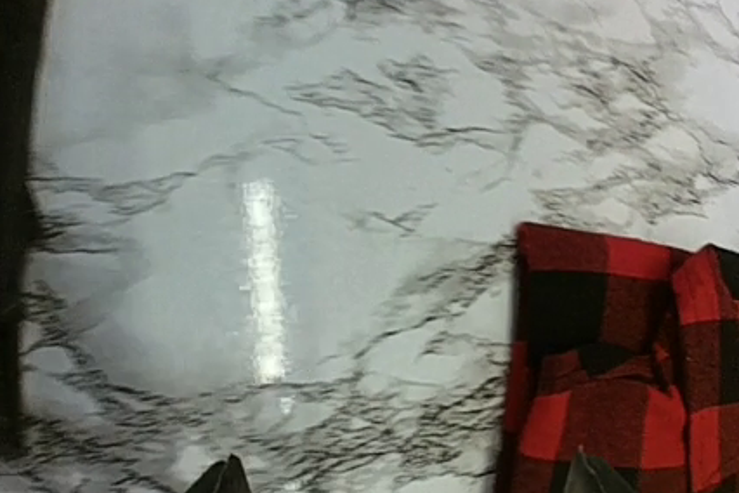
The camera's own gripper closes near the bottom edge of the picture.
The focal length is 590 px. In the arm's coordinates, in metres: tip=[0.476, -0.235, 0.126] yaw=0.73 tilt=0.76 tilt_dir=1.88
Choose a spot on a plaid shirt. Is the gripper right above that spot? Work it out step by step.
Plaid shirt: at (691, 370)
Where the gripper would land: (290, 411)
Gap right in the image ≈ 0.161 m
Gap up in the image ≈ 0.006 m
Image right, in the arm's axes = (cos(yaw), sin(yaw)) = (cos(0.73), sin(0.73)) = (0.745, 0.667)
Image up, in the arm's axes = (-sin(yaw), cos(yaw)) = (-0.667, 0.745)
Move = gap right × image right + gap up × image up = 0.161 × (0.745, 0.667) + 0.006 × (-0.667, 0.745) = (0.116, 0.112) m
New position = tip + move = (0.476, -0.235) + (0.116, 0.112) = (0.592, -0.123) m
Distance to move = √(0.116² + 0.112²) = 0.161 m
Lined up (within 0.02 m)? 0.161 ≥ 0.02, so no
